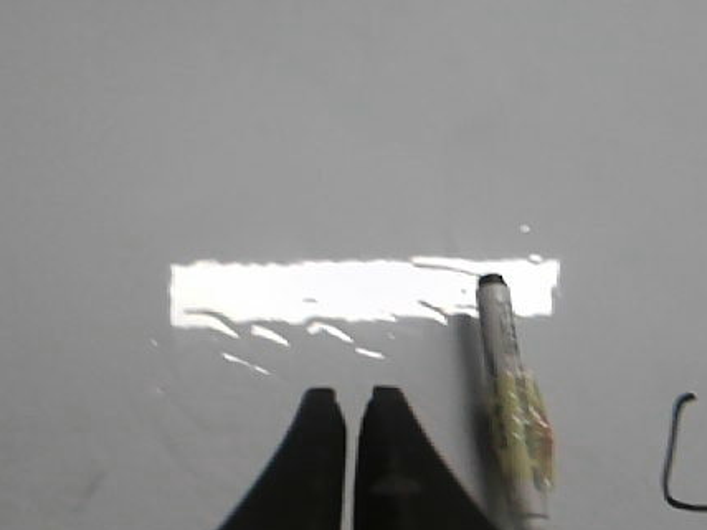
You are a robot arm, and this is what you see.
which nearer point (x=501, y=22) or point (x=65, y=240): point (x=65, y=240)
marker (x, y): (x=512, y=415)
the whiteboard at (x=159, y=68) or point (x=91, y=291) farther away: whiteboard at (x=159, y=68)
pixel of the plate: not found
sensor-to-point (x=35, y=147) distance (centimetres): 39.1
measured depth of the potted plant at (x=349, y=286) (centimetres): not in frame
